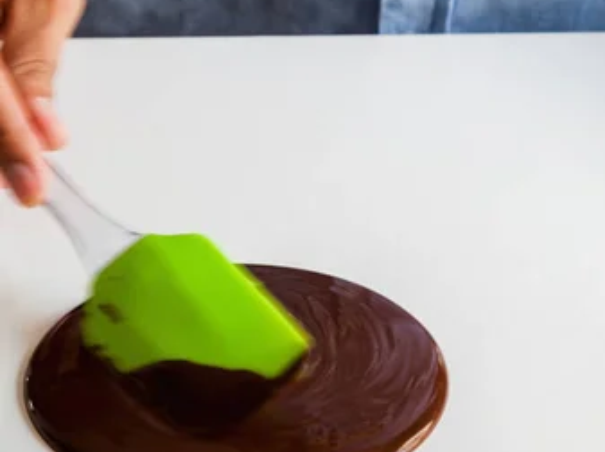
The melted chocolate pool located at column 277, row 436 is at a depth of 85 cm.
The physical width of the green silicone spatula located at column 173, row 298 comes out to 6 cm.
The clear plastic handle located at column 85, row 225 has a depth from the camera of 93 cm.
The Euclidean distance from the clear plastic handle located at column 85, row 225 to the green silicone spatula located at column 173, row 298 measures 7 cm.
